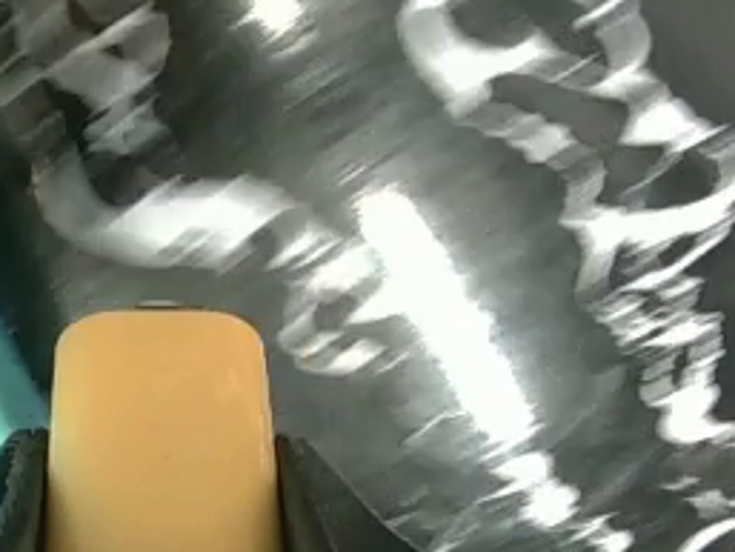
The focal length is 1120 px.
point [233, 267] depth from viewpoint	17.5 cm
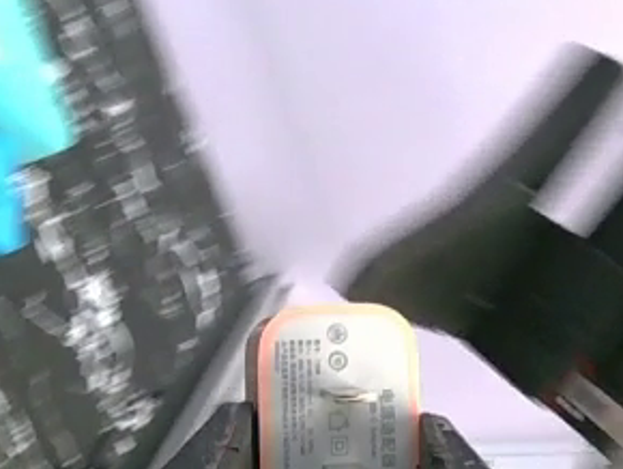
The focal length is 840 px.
point [523, 315] depth from viewpoint	27.1 cm
